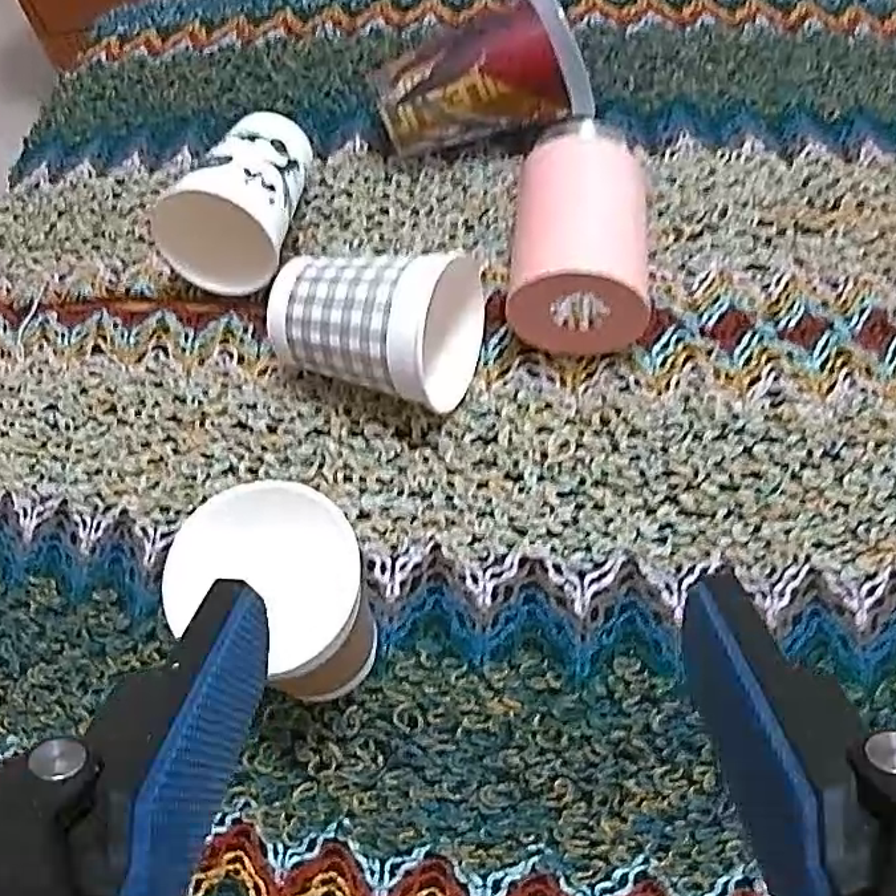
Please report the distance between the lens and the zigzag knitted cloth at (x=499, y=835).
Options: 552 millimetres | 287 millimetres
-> 287 millimetres
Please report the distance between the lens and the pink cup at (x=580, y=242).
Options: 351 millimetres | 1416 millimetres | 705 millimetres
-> 351 millimetres
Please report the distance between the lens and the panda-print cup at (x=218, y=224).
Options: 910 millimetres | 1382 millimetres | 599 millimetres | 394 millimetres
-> 394 millimetres
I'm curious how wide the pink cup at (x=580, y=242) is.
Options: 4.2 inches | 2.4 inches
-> 2.4 inches
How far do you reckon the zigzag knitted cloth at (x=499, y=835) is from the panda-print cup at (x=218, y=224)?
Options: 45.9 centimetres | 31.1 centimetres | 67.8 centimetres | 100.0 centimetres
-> 31.1 centimetres
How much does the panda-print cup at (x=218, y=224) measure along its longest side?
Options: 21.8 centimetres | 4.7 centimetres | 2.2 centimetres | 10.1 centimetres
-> 10.1 centimetres
